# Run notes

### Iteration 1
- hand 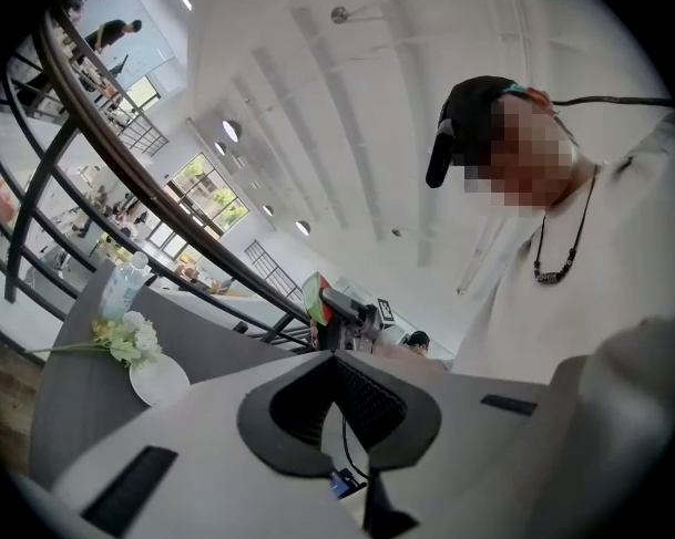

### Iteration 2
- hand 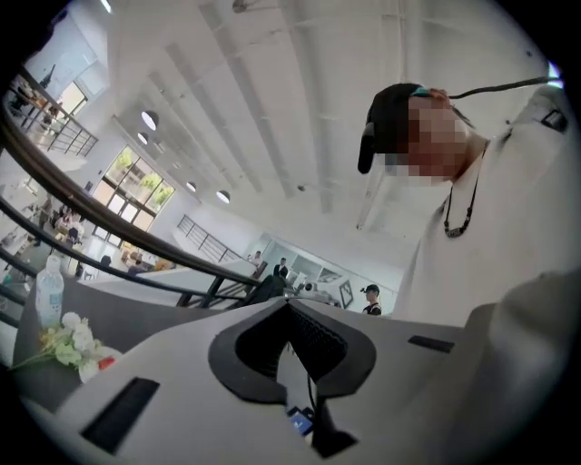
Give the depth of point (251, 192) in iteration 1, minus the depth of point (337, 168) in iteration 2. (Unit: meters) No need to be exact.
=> 3.1 m
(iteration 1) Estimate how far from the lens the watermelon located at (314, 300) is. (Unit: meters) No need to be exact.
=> 0.3 m
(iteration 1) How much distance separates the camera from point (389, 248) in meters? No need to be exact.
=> 4.7 m
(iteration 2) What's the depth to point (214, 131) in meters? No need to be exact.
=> 3.1 m
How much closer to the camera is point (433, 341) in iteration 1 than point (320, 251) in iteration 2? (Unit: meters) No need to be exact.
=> 0.8 m
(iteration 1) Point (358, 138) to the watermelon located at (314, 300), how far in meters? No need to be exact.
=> 3.4 m
